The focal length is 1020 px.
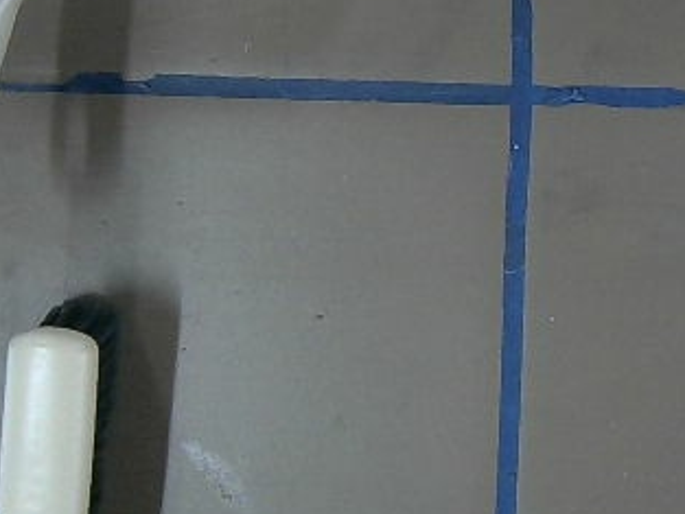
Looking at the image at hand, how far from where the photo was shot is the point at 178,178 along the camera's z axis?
48.9 centimetres

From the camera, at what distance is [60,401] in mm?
456

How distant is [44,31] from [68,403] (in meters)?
0.172

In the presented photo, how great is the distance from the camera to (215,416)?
50.0 cm

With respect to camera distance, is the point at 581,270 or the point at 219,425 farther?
the point at 219,425

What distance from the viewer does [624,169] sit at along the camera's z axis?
18.11 inches

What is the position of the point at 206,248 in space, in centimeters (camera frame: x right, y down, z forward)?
(-6.3, -0.4, 49.1)

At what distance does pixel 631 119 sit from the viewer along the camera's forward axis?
457mm

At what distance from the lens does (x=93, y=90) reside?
49.1 centimetres

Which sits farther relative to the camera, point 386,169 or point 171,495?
point 171,495

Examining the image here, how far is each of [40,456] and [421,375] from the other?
0.552 feet

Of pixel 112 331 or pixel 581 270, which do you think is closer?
pixel 581 270

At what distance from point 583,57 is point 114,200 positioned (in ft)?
0.749

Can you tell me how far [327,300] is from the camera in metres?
0.486

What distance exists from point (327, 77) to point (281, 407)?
0.158 m

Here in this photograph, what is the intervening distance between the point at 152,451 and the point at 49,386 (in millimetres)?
72

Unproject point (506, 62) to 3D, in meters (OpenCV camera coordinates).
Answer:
(0.075, -0.090, 0.462)

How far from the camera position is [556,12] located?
0.456m

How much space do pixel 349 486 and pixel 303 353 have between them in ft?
0.223

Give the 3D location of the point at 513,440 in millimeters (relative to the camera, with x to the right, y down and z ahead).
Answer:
(81, 88, 482)

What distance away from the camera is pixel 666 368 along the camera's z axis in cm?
46.8
